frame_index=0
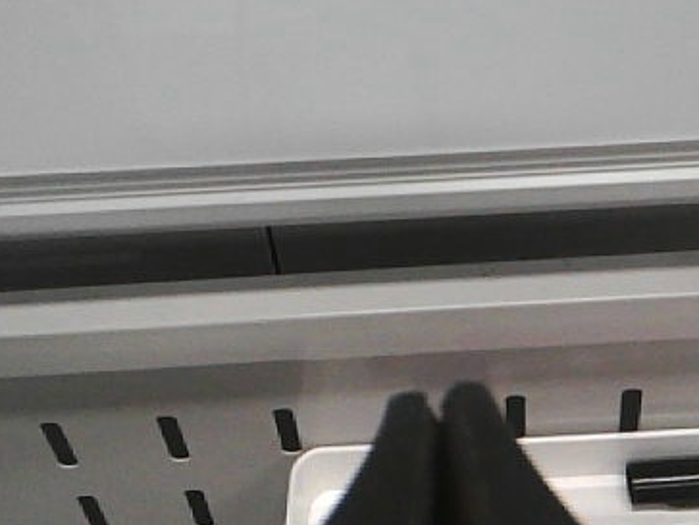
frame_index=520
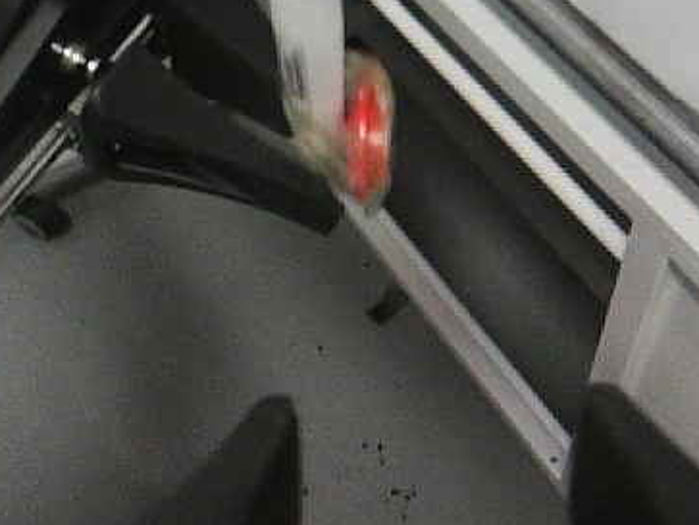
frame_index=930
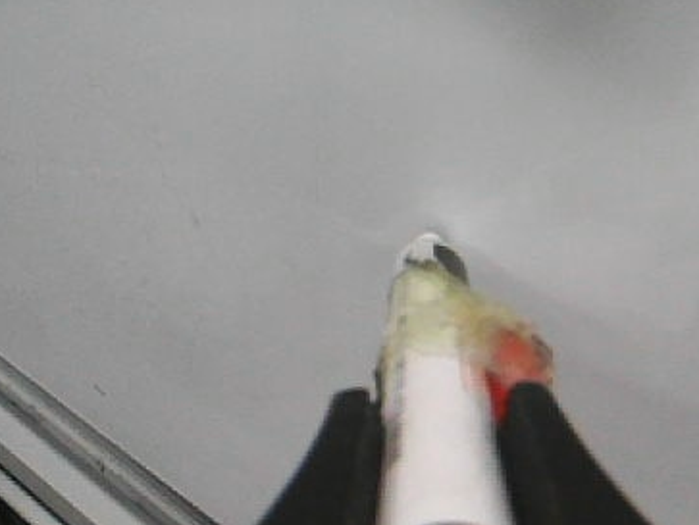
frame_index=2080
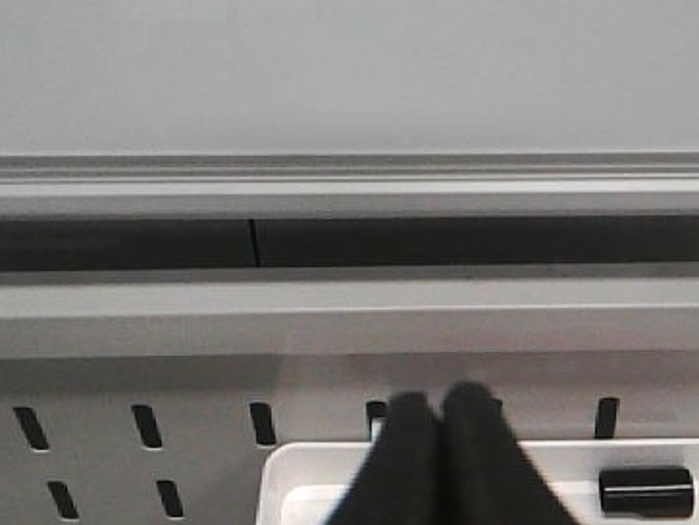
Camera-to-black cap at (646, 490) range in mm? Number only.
372
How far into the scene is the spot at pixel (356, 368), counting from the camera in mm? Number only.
363
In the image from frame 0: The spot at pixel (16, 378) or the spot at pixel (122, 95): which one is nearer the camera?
spot at pixel (122, 95)
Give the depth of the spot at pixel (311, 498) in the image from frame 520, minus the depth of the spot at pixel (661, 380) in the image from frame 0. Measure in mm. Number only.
748
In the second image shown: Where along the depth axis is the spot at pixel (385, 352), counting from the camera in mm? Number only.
1166
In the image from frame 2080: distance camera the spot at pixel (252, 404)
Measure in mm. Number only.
385
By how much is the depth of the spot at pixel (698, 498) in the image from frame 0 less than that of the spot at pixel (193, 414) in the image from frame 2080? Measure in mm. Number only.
62
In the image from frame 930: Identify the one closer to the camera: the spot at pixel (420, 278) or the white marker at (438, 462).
white marker at (438, 462)
